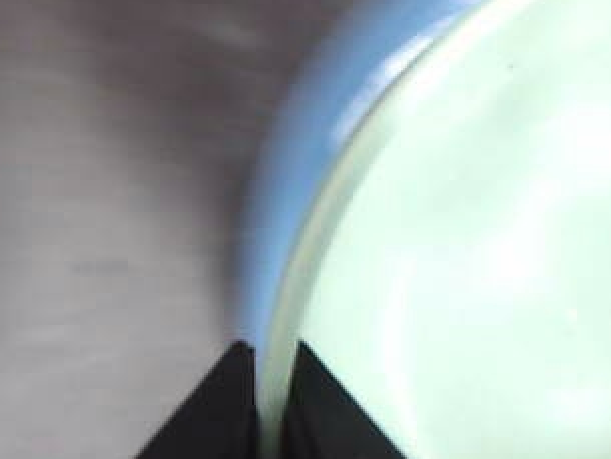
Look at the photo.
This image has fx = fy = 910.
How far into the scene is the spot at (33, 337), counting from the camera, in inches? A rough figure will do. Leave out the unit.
9

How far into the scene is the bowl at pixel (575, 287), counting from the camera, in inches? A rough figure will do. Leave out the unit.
7

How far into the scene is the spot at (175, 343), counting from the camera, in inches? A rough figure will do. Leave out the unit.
9

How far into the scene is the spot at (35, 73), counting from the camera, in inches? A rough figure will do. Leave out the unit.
9

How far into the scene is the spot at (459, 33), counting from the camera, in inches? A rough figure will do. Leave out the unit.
4

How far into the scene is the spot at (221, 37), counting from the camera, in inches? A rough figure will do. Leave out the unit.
10

